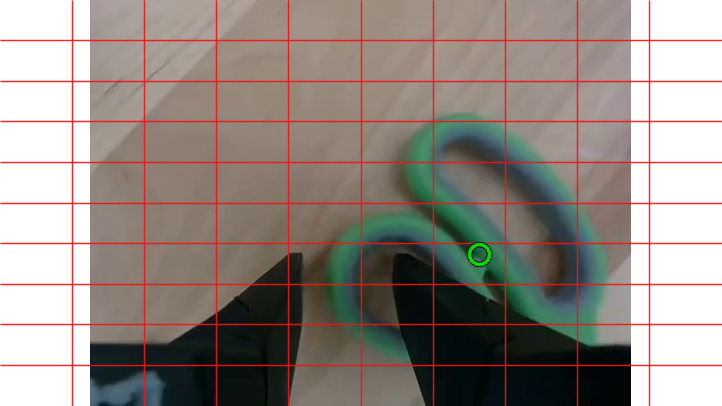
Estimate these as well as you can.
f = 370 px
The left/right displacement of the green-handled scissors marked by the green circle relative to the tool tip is 4.1 cm to the right.
